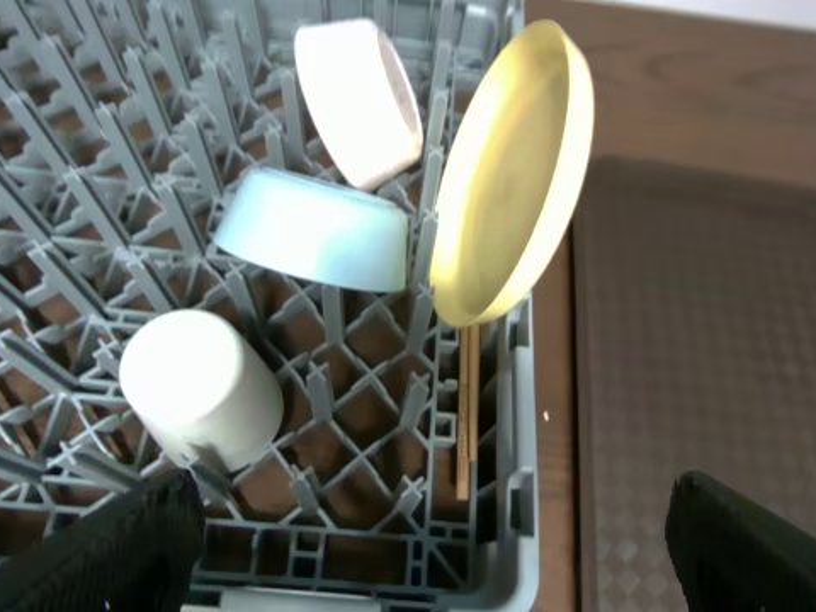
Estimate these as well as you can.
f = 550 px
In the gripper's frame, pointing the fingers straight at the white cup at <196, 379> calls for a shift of 11 cm to the left and 7 cm down.
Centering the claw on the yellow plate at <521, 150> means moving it 6 cm to the right and 1 cm up.
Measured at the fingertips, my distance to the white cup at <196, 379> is 20 cm.
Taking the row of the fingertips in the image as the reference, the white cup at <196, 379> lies above it.
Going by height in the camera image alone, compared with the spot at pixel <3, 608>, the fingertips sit higher.
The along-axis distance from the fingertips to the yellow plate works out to 30 cm.
